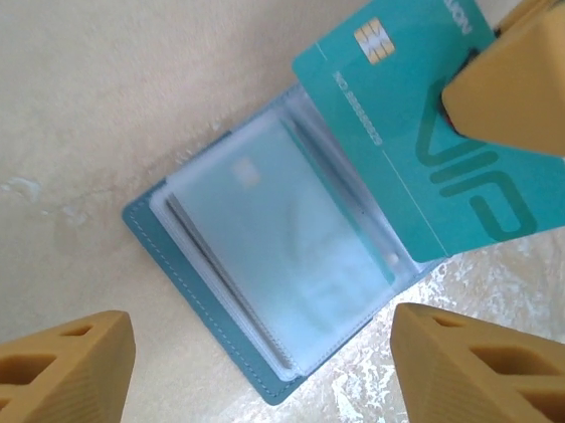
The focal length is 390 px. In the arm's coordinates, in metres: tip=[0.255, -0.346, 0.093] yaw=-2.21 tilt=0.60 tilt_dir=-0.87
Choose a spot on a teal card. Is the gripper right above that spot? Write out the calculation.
Teal card: pixel (390, 133)
Spot straight below the gripper: (233, 286)
Gap right in the picture ≈ 0.046 m
Gap up in the picture ≈ 0.053 m
Picture right, in the arm's axes = (cos(yaw), sin(yaw)) = (cos(-2.21), sin(-2.21)) = (-0.597, -0.803)
Picture up, in the arm's axes = (-sin(yaw), cos(yaw)) = (0.803, -0.597)
Move = gap right × picture right + gap up × picture up = 0.046 × (-0.597, -0.803) + 0.053 × (0.803, -0.597) = (0.015, -0.069) m
New position = tip + move = (0.255, -0.346) + (0.015, -0.069) = (0.270, -0.415) m
Length of the move = √(0.015² + (-0.069)²) = 0.071 m
Lined up (within 0.02 m)? 0.071 ≥ 0.02, so no
